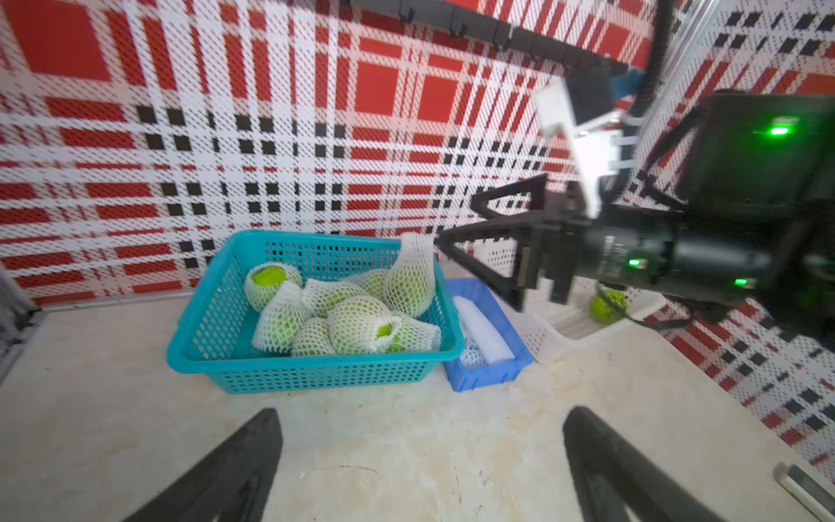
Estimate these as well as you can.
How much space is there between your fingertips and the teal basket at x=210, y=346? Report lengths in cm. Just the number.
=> 39.5
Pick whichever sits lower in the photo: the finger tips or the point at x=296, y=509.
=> the point at x=296, y=509
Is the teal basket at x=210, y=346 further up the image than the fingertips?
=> yes
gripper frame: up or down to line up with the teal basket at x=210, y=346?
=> down
